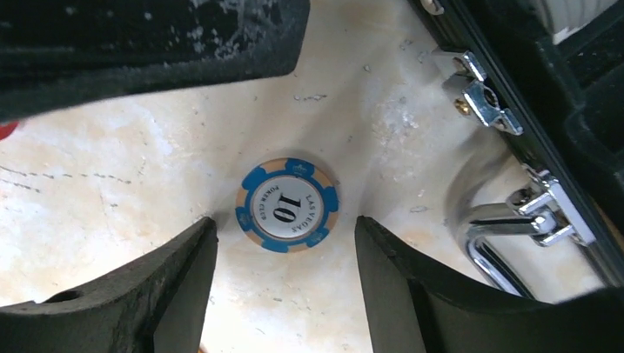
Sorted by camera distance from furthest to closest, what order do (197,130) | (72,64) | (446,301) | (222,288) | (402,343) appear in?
(222,288)
(197,130)
(402,343)
(446,301)
(72,64)

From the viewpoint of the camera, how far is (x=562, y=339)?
1.65 inches

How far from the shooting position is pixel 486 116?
0.103 meters

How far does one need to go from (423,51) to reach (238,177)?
80 mm

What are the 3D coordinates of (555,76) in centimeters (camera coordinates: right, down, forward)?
(5.8, -2.4, 9.1)

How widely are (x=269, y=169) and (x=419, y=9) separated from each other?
2.91 inches

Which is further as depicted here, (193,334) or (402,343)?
(193,334)

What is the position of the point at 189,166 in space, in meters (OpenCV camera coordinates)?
(-0.046, -0.004, 0.140)

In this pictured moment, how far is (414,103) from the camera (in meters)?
0.135

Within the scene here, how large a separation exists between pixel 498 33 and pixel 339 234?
0.303 ft

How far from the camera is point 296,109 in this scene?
0.134 m

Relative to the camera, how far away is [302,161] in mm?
141

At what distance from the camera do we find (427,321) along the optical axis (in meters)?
0.072

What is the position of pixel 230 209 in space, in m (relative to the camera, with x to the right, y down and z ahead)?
(-0.032, 0.013, 0.148)

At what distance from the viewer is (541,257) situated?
0.163m

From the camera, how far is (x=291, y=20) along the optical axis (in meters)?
0.051

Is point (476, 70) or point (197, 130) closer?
point (476, 70)

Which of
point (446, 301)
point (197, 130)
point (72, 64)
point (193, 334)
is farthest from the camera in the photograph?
point (197, 130)

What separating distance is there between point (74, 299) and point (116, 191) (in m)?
0.083

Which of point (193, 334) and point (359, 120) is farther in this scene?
point (359, 120)

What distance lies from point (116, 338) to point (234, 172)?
0.278 ft

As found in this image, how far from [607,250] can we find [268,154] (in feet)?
0.376

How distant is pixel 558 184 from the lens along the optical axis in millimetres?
111
